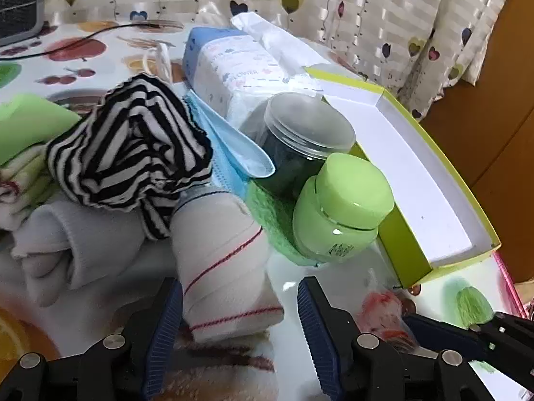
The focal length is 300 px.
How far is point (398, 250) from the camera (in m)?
0.207
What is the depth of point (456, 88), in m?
0.777
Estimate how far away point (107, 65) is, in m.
0.302
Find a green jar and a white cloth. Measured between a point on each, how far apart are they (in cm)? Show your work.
Green jar: pixel (341, 207), depth ≈ 15.9 cm
White cloth: pixel (219, 244), depth ≈ 13.5 cm
Difference in the image plane ≈ 6.9 cm
Depth difference = 15.9 − 13.5 = 2.4 cm
Total distance = √(difference in the image plane² + depth difference²) = √(6.9² + 2.4²) = 7.3 cm
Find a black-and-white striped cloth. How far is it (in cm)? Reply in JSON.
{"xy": [139, 149], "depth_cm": 13.8}
